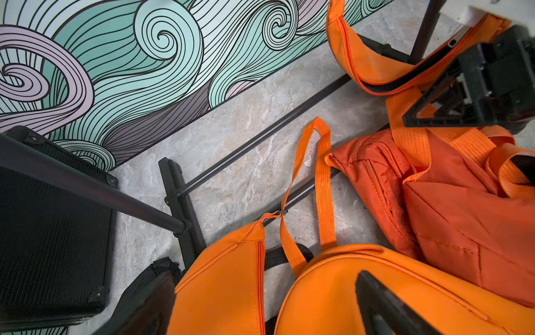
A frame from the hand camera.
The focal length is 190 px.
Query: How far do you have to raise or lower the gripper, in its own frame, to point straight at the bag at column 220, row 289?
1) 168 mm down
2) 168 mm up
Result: 1
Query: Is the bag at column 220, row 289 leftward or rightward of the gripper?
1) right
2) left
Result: 2
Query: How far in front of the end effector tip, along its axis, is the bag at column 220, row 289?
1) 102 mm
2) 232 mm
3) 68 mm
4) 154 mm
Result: 1
